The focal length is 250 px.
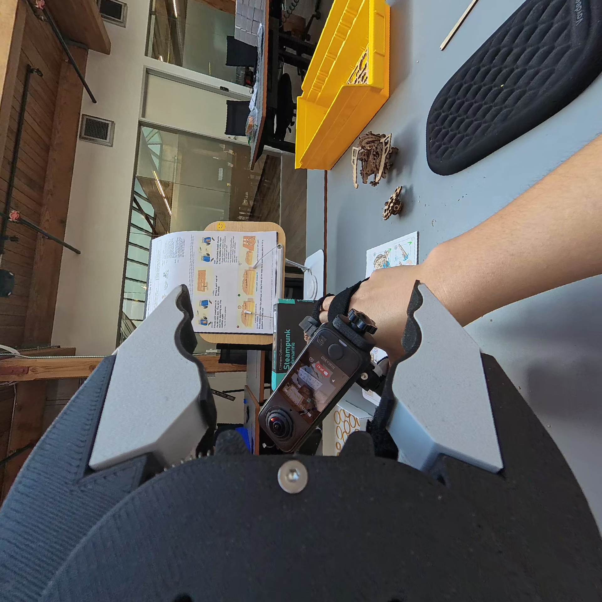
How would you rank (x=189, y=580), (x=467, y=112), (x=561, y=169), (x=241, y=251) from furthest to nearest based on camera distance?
(x=241, y=251)
(x=467, y=112)
(x=561, y=169)
(x=189, y=580)

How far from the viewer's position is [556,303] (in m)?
0.233

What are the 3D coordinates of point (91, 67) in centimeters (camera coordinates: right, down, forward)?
(-328.5, -366.4, 395.9)

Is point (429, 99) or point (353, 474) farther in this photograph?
point (429, 99)

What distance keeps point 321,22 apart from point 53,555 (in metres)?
4.664

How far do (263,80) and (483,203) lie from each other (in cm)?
255.8

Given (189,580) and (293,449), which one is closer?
(189,580)

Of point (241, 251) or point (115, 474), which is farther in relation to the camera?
point (241, 251)

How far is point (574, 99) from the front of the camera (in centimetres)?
22.7

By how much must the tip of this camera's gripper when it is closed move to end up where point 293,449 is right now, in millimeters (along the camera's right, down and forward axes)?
(-6, 133, 50)

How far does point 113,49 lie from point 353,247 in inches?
241.83

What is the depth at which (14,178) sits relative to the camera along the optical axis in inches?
118.16

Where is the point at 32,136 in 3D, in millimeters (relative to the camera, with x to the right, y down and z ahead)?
(-3508, -2155, 3303)

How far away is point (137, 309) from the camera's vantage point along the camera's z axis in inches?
157.02

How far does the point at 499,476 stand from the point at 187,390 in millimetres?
78

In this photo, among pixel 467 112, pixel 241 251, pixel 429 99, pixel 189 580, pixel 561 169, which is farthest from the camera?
pixel 241 251

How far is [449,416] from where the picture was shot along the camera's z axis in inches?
2.54

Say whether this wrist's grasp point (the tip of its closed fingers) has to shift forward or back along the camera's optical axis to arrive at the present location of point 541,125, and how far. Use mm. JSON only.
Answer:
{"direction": "forward", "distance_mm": 96}

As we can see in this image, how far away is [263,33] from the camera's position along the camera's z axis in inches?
88.93

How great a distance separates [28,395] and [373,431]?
15.700 feet

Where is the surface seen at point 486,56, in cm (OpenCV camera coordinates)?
(20.9, -27.7, 28.6)

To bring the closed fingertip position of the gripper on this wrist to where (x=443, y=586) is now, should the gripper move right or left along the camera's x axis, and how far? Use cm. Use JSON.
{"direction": "right", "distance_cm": 2.2}

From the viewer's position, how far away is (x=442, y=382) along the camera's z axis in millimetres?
74

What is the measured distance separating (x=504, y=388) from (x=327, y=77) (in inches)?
32.44

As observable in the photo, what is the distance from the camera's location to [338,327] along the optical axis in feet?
0.606

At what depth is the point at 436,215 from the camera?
1.201 feet

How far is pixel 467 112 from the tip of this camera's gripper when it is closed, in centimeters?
33.6
